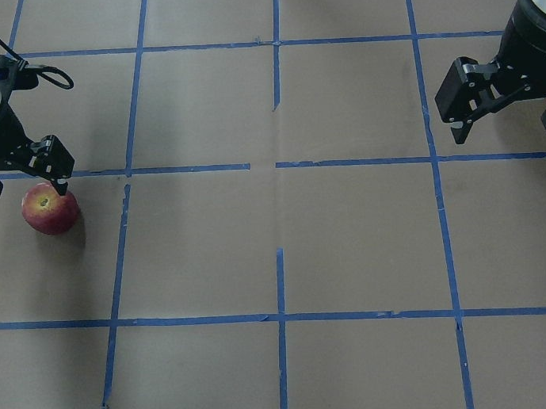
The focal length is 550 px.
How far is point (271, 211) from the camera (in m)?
0.855
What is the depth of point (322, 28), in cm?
99.0
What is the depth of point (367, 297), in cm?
79.2
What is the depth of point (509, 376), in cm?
74.1
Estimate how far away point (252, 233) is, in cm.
83.9
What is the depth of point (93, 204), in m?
0.875
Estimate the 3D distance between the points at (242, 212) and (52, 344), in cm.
33.0
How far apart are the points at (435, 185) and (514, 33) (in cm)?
45.3
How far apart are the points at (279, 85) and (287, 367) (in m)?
0.457
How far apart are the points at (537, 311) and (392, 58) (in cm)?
45.8
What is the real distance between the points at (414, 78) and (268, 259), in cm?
40.0
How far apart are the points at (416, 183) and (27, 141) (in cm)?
56.1
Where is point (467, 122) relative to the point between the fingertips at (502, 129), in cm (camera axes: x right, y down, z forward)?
-4.8, -0.4, -3.7
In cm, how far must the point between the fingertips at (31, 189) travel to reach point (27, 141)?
10.8
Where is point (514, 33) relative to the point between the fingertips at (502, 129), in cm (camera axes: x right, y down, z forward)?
-4.3, -6.4, -12.3
